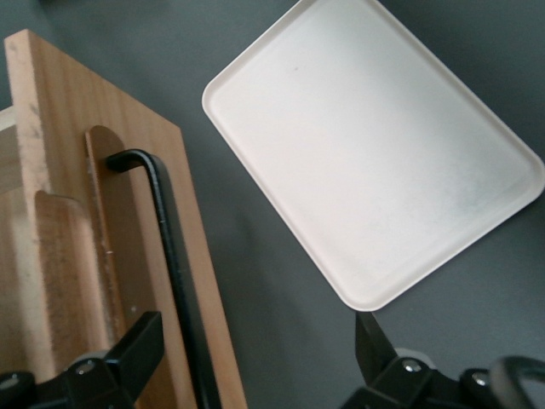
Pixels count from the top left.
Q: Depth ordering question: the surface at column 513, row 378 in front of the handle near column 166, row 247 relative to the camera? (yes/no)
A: Yes.
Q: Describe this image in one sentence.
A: A robot's wrist camera looks down at a grey surface with a white rounded tray and a wooden piece of furniture with a black handle, with black gripper parts along the bottom edge.
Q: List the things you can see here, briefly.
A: White tray, wooden furniture, black handle, black gripper parts, grey surface
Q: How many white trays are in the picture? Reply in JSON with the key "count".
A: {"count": 1}
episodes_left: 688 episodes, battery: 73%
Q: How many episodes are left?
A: 688 episodes
